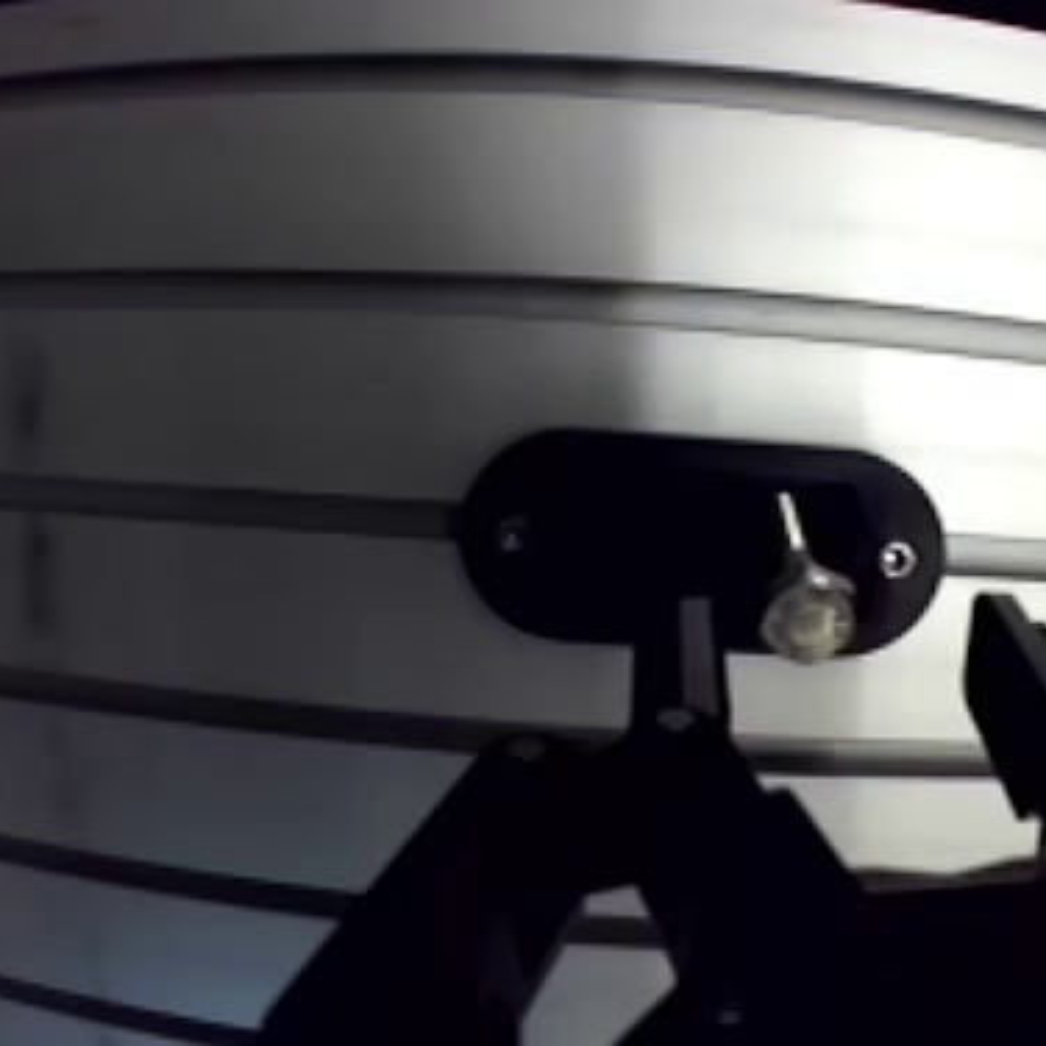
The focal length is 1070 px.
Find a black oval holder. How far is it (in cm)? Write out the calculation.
Pixel: (618, 521)
Edge pixels: (456, 528), (945, 559)
Size in pixels = sqrt((945 - 456)**2 + (559 - 528)**2) = 490 px
Physical size ~ 10.5 cm
Distance from the camera = focal length * physical size / size in pixels = 1070 * 10.5 / 490 = 22.9 cm
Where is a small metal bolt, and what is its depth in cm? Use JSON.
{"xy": [899, 557], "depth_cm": 22.9}
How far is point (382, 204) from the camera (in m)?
0.22
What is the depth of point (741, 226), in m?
0.22
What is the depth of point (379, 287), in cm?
22.8
